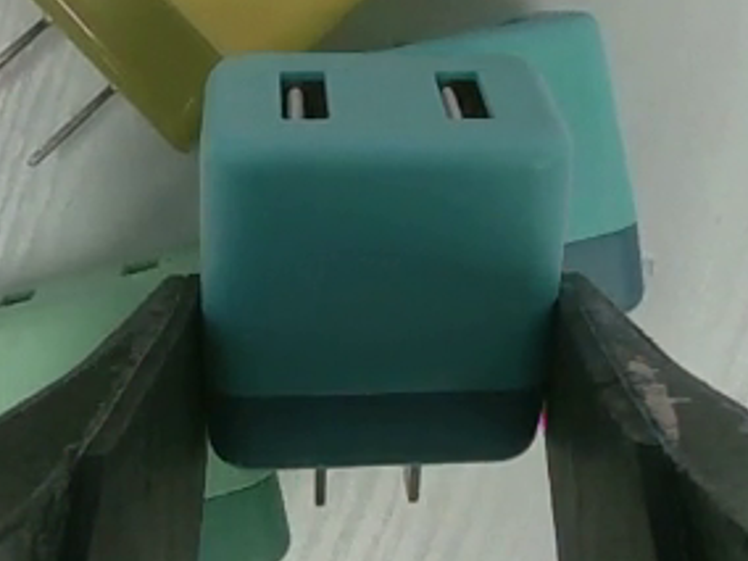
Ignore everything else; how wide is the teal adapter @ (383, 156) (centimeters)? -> 3.9
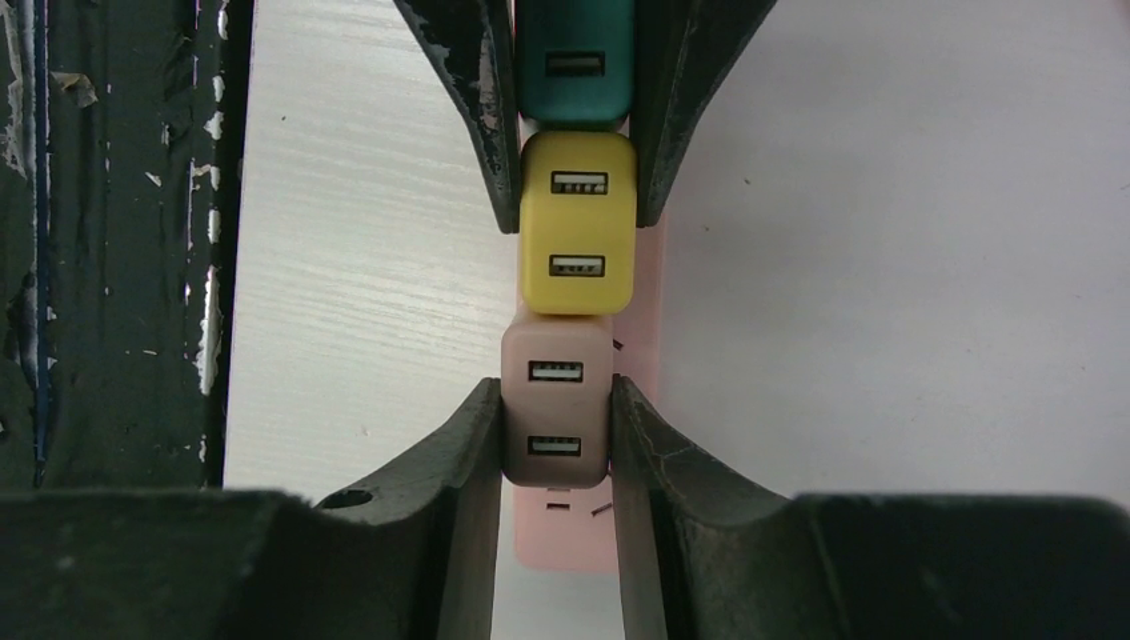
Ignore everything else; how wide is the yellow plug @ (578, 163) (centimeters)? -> 2.5
